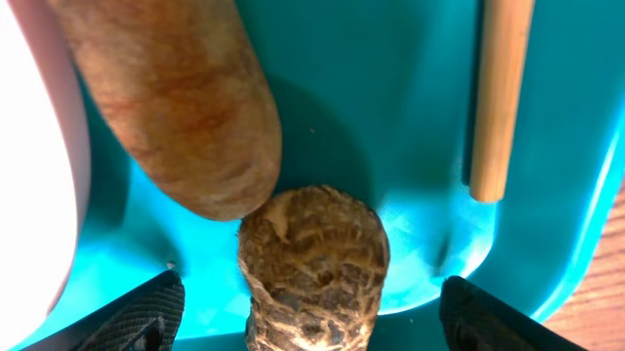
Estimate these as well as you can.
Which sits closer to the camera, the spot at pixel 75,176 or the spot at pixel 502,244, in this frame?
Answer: The spot at pixel 75,176.
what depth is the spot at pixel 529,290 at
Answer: About 8.9 cm.
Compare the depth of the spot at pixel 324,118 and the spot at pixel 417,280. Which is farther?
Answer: The spot at pixel 417,280.
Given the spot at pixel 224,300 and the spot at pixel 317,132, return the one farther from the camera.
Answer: The spot at pixel 224,300.
